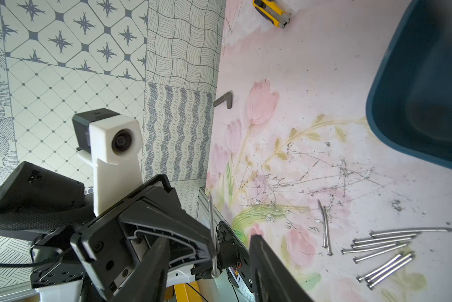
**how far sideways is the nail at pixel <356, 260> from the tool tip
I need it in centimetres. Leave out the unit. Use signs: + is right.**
+22.1

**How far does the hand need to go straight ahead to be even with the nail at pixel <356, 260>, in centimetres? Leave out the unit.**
9.5

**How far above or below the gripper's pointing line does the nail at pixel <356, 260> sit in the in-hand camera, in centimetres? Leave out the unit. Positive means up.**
-16.4

